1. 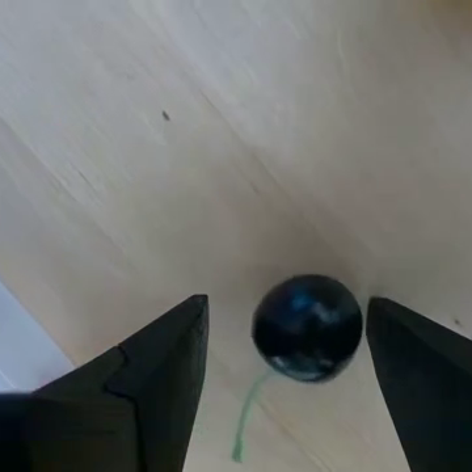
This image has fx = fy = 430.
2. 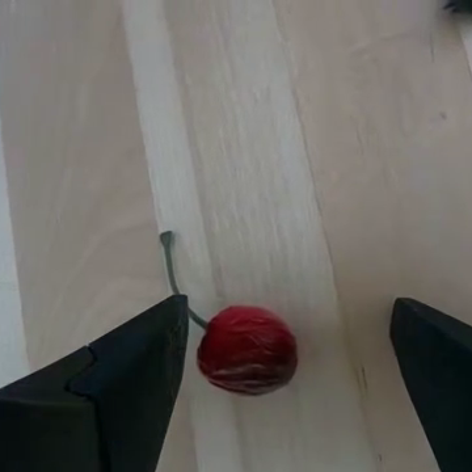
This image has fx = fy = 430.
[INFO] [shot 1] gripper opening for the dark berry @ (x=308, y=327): 2.4 centimetres
